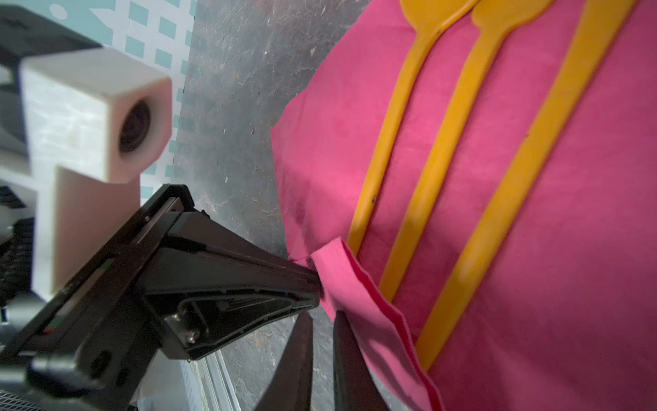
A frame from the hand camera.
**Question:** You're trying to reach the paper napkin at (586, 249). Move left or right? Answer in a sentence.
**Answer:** The paper napkin at (586, 249) is positioned to the gripper's right.

